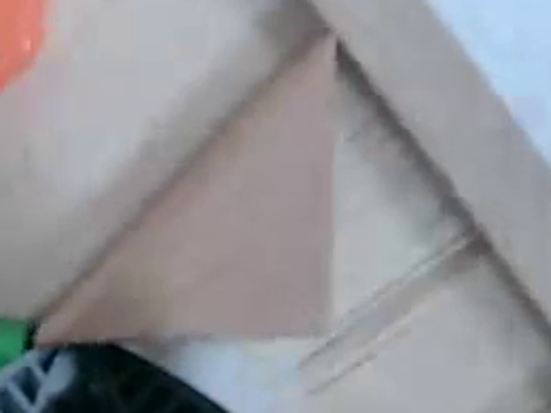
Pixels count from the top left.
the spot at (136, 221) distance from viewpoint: 12 cm.
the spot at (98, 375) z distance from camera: 12 cm.
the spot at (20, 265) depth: 12 cm.
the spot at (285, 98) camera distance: 11 cm.
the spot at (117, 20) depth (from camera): 11 cm.
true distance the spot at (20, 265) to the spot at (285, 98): 4 cm.
